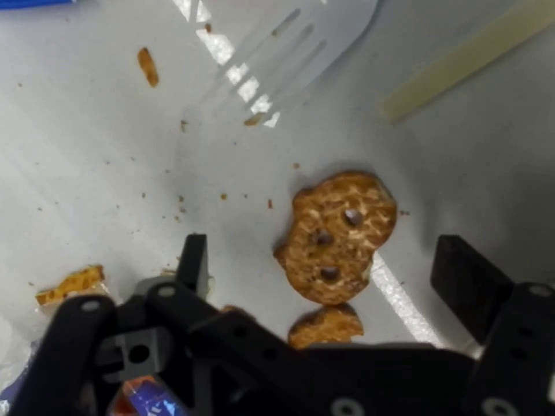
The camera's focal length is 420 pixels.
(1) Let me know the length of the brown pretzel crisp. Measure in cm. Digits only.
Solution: 5.9
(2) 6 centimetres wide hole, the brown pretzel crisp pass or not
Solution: Yes.
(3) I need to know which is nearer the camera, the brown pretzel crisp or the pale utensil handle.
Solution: pale utensil handle
